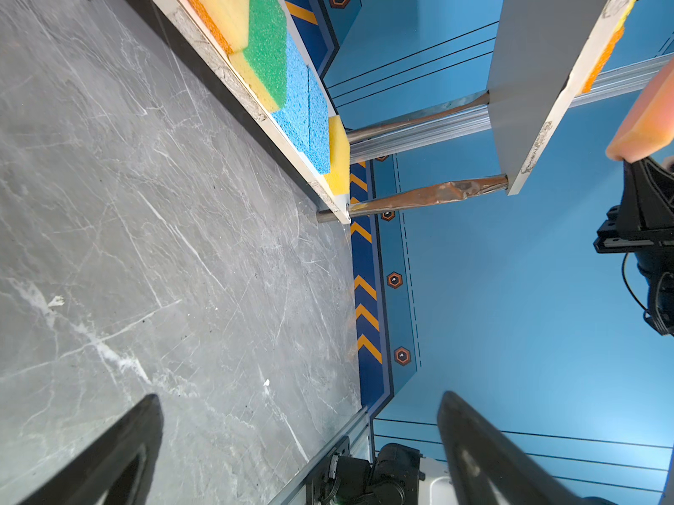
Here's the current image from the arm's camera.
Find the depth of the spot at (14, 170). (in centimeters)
I'd estimate 13.2 cm.
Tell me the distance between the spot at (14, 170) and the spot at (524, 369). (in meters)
approx 0.906 m
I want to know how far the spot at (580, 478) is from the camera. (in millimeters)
The spot at (580, 478) sits about 668 mm away.
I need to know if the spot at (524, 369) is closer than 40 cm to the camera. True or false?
false
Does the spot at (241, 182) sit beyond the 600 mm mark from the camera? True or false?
false
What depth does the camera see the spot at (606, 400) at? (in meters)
Roughly 0.684 m.
